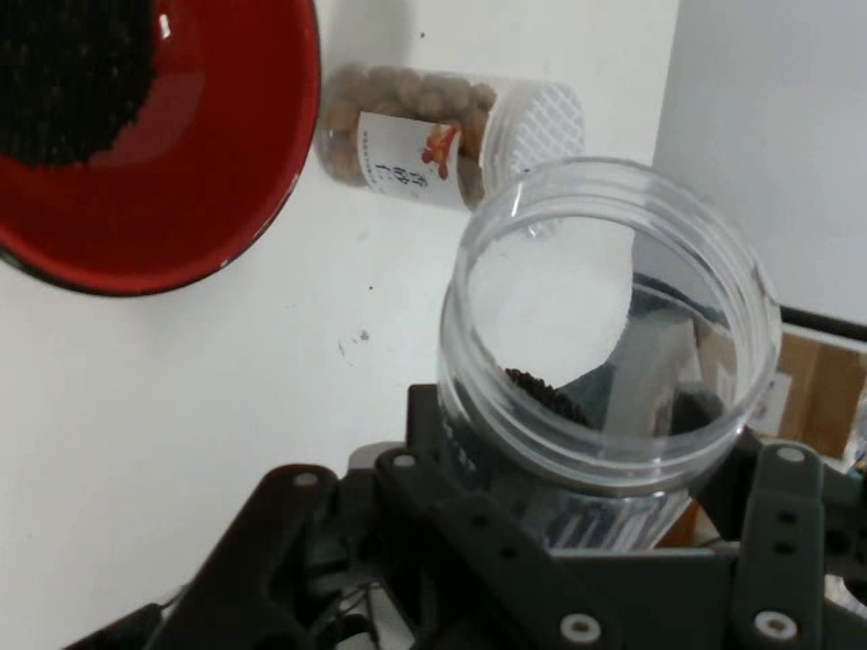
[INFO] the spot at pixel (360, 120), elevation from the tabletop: 32mm
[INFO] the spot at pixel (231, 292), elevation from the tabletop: 0mm
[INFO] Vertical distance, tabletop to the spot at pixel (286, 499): 217mm
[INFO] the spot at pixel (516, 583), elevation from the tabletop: 262mm
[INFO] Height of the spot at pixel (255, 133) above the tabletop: 43mm
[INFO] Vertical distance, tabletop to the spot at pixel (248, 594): 232mm
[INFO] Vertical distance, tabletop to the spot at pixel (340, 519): 222mm
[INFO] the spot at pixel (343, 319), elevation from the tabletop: 0mm
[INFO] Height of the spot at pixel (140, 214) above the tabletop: 30mm
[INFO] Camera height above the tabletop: 302mm
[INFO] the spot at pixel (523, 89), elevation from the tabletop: 110mm
